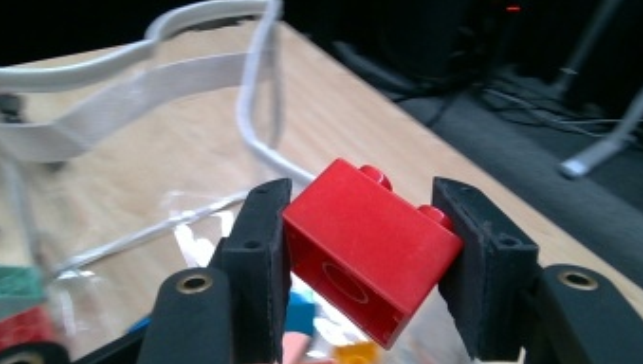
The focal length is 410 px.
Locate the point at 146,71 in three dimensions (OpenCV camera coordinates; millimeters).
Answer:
(-108, -69, 256)

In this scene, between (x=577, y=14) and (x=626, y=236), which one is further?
(x=577, y=14)

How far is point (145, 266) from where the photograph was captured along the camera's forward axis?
342mm

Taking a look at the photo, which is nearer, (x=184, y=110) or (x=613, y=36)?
(x=184, y=110)

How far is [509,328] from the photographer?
0.07 metres

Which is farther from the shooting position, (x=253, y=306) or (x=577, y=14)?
(x=577, y=14)

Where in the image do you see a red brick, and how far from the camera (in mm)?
[372, 247], 76 mm

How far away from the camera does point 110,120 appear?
0.805 ft

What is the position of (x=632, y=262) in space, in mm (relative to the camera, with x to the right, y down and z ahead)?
(1017, 263, 1323)

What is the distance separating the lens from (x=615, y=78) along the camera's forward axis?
1.84 meters

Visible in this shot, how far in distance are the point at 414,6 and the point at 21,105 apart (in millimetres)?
1539

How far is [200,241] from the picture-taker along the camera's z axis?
36.5 centimetres

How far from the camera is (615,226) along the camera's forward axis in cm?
143.0

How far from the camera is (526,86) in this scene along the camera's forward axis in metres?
2.06

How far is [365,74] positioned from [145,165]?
1.55m

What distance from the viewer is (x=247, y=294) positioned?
0.07 m

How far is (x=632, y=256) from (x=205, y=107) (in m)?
1.48

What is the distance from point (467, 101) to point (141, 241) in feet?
5.87
